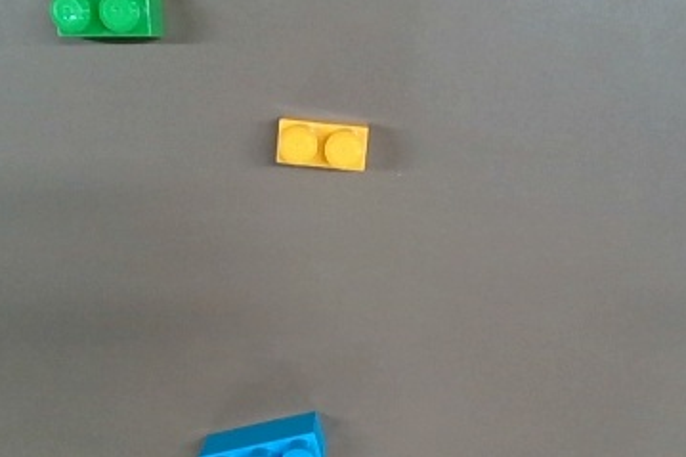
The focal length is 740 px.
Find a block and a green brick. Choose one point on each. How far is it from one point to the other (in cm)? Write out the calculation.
Block: pixel (285, 448), depth ≈ 57.5 cm
Green brick: pixel (81, 12), depth ≈ 47.7 cm
Gap across the image ≈ 33.1 cm
Depth gap = 57.5 − 47.7 = 9.8 cm
Straight-line distance = √(gap across the image² + depth gap²) = √(33.1² + 9.8²) = 34.5 cm
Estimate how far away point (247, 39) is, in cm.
53.4
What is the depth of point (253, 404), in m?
0.607
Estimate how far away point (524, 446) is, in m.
0.625
